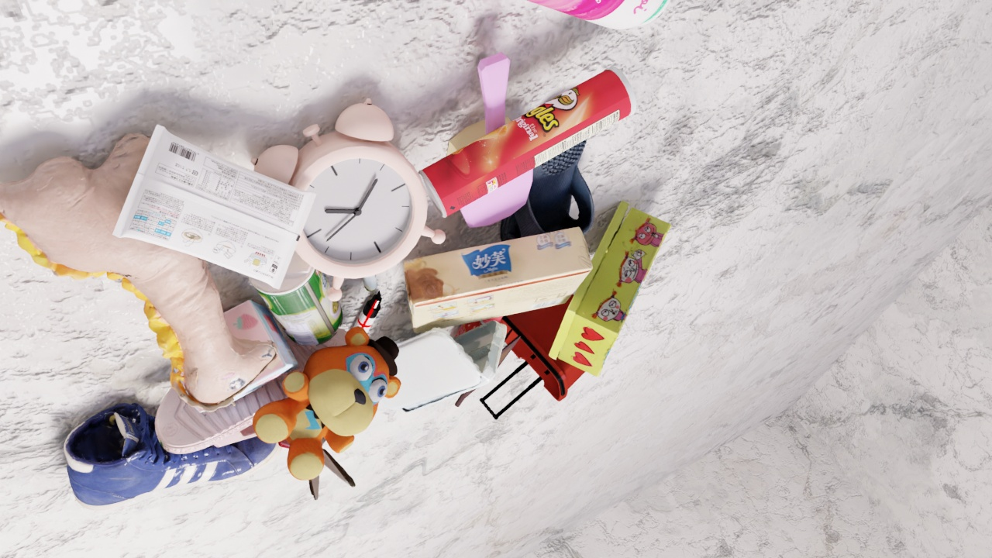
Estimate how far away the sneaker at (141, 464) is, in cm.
81.4
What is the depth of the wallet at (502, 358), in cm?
99.5
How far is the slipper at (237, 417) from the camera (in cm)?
82.6
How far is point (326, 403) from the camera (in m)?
0.731
